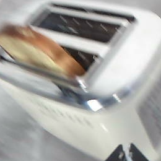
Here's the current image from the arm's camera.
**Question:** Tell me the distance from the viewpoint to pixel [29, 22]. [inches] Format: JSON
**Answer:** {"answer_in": 16.6}

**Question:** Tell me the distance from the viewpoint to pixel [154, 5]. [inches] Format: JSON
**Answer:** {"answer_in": 25.2}

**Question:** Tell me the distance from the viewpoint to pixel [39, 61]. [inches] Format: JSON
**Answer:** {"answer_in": 13.1}

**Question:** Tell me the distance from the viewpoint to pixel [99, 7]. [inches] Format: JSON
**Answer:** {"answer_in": 15.0}

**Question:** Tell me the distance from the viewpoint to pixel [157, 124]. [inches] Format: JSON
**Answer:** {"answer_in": 13.0}

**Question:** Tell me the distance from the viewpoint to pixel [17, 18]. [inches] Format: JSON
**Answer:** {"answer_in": 17.3}

